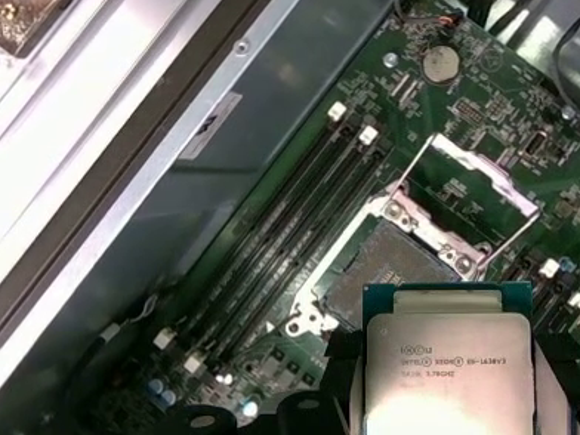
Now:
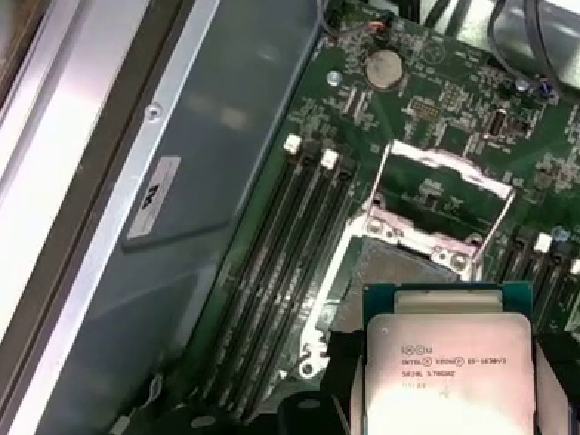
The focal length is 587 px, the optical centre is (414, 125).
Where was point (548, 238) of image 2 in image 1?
[555, 265]
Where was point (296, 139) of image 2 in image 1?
[341, 108]
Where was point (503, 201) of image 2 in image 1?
[525, 219]
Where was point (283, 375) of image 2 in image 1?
[269, 327]
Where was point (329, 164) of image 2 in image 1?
[366, 140]
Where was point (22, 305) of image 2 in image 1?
[77, 193]
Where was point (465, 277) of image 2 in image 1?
[466, 280]
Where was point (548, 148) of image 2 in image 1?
[576, 180]
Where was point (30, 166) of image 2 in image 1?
[80, 67]
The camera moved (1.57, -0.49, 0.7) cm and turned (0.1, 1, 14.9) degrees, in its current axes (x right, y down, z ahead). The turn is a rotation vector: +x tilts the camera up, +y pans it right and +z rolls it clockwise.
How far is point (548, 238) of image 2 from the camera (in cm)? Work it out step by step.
Same point in image 1: (555, 265)
Lens distortion: small
Corrected for the turn = (555, 265) rotated by (-0.1, -1, -14.9) degrees = (576, 226)
Shift in x = 576 − 548 = 28 px
Pixels from centre = 576 − 414 = 162 px
Depth = (focal length × move right − pixels from centre × move ahead) ÷ shift = (587 × 1.57 − 162 × 0.7) ÷ 28 = (921.59 − 113.4) ÷ 28 = 808.19 ÷ 28 = 28.9 cm
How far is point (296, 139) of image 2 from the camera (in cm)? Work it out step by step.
Same point in image 1: (341, 108)
Lens distortion: small
Corrected for the turn = (341, 108) rotated by (-0.1, -1, -14.9) degrees = (329, 130)
Shift in x = 329 − 296 = 33 px
Pixels from centre = 329 − 414 = -85 px
Depth = (focal length × move right − pixels from centre × move ahead) ÷ shift = (587 × 1.57 − (-85) × 0.7) ÷ 33 = (921.59 − (-59.5)) ÷ 33 = 981.09 ÷ 33 = 29.7 cm
